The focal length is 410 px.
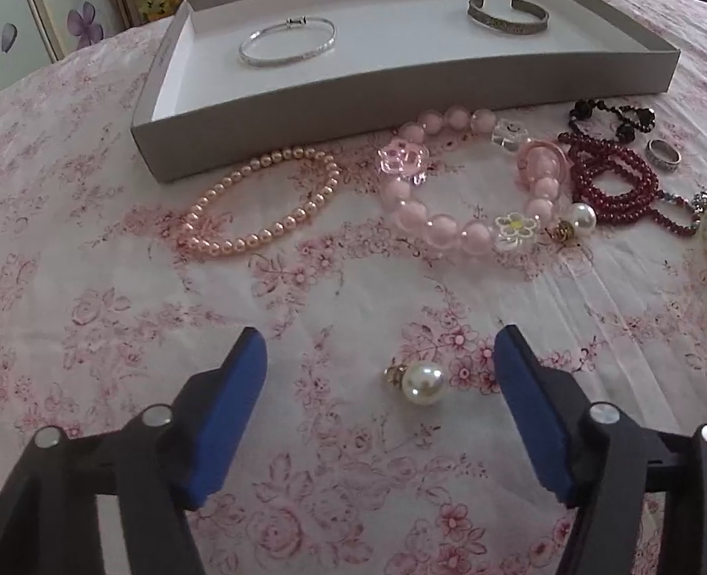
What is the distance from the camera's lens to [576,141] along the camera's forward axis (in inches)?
6.57

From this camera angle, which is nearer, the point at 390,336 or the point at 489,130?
the point at 390,336

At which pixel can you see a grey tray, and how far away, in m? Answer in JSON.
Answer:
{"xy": [404, 97], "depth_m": 0.170}

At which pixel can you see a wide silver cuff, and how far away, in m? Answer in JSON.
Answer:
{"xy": [507, 17], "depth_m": 0.258}

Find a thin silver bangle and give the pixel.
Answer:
(287, 40)

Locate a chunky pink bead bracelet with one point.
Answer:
[470, 177]

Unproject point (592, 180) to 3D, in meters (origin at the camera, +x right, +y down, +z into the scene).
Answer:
(0.105, -0.045, 0.154)

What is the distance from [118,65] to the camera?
278 mm

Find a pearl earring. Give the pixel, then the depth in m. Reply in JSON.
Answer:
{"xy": [422, 381], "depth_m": 0.113}

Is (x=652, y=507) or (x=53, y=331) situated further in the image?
(x=53, y=331)

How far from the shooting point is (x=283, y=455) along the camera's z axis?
11.4 centimetres

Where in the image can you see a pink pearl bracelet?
[264,203]

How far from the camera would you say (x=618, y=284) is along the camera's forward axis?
0.132 meters

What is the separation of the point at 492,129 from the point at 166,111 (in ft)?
0.584

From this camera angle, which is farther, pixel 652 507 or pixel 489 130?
pixel 489 130

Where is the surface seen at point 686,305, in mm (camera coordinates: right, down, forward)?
(129, 12, 122)

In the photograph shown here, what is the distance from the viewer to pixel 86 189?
18.7 cm

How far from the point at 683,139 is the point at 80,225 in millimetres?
340

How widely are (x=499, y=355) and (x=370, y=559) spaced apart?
6.9 centimetres

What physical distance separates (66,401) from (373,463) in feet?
0.380

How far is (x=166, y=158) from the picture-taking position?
0.169 meters

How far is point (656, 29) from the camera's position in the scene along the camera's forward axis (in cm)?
25.9

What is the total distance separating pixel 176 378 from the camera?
12.9 centimetres
